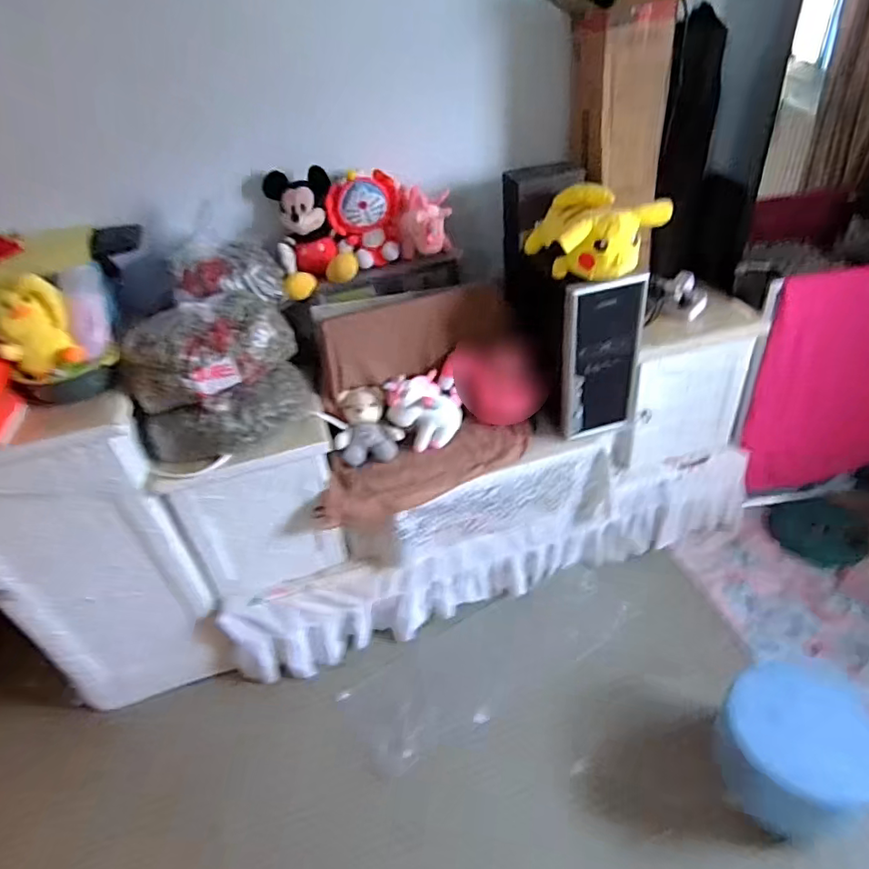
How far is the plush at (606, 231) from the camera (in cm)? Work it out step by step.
Edges: (536, 223), (668, 222)
Physical size ~ 29.9 cm
Size in the image = sqrt((668 - 536)**2 + (223 - 222)**2) = 132 px
Focal length ~ 550 px
Distance = focal length * physical size / size in the image = 550 * 29.9 / 132 = 124.6 cm
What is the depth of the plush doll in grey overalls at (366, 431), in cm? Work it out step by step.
Edges: (361, 386), (361, 466)
Physical size ~ 20.1 cm
Size in the image = 466 - 386 = 80 px
Distance = focal length * physical size / size in the image = 550 * 20.1 / 80 = 138.2 cm
